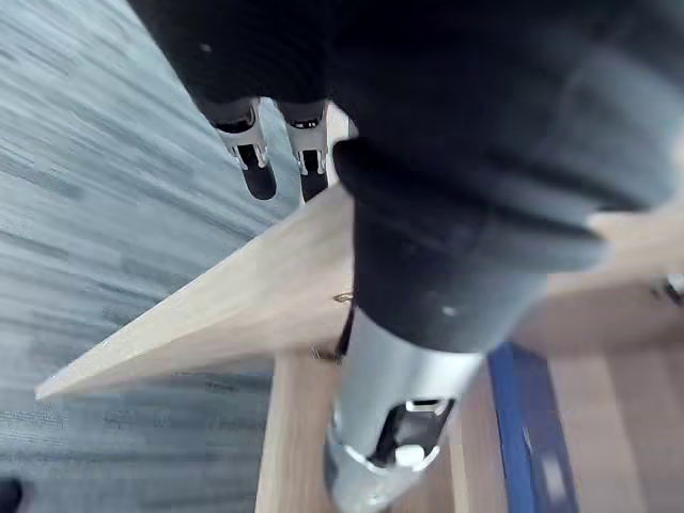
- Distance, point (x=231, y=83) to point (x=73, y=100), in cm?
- around 85.9 cm
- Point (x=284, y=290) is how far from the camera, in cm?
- around 12.5 cm
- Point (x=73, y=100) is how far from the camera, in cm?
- around 66.4 cm
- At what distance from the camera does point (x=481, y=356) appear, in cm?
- around 6.1 cm
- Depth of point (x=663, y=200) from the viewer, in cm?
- around 4.5 cm
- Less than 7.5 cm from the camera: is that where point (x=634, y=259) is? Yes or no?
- no
